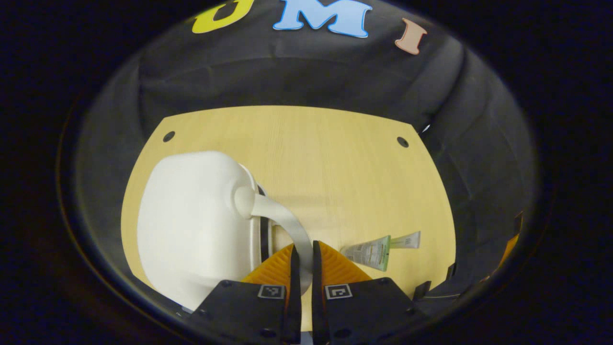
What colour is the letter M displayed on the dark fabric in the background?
The letter M is light blue with a white edge.
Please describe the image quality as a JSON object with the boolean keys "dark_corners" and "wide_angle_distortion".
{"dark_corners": true, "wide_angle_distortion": true}
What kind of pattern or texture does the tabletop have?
The tabletop has a light wood-grain appearance.
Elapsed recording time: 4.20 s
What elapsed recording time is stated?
4.20 s
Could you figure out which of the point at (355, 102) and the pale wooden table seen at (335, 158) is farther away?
the point at (355, 102)
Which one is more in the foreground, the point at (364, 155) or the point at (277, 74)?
the point at (364, 155)
